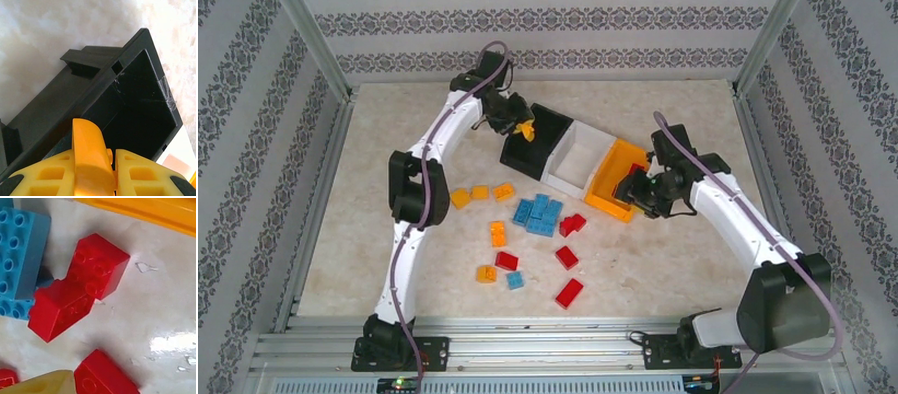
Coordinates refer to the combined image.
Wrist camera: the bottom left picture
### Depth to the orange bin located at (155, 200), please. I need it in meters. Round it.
0.16 meters

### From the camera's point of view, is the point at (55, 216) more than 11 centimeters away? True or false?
true

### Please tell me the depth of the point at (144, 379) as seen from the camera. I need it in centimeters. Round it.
27 centimeters

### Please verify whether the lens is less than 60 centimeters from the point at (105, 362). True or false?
true

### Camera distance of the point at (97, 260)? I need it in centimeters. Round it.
23 centimeters

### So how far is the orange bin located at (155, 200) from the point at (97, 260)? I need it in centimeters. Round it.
7 centimeters

